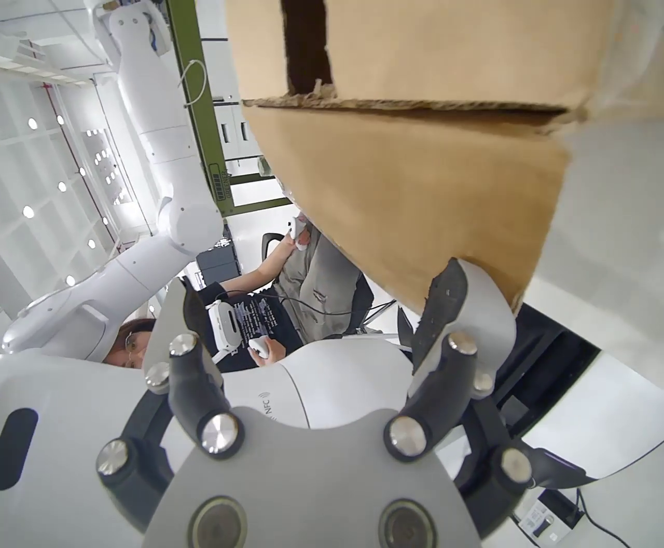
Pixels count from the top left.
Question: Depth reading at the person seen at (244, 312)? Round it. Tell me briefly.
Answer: Around 86 cm.

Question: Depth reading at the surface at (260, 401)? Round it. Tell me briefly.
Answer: Around 28 cm.

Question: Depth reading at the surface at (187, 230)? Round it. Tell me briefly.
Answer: Around 46 cm.

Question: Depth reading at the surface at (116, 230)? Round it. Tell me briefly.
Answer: Around 610 cm.

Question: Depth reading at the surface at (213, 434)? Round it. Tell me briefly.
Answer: Around 5 cm.

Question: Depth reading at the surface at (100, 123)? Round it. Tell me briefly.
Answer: Around 517 cm.

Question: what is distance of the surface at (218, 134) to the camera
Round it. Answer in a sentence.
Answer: The depth is 65 cm.

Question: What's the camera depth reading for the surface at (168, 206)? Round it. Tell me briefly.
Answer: Close to 44 cm.

